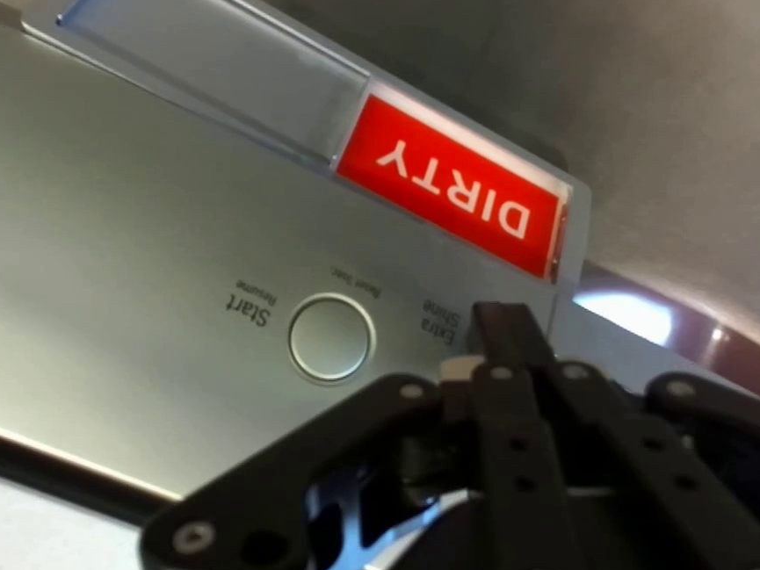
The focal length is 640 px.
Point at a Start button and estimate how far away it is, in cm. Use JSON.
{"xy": [329, 338], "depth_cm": 16.5}
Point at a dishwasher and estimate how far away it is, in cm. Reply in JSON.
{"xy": [86, 222], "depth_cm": 15.5}
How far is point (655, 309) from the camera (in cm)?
22.9
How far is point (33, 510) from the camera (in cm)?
13.6
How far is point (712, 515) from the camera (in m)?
0.081
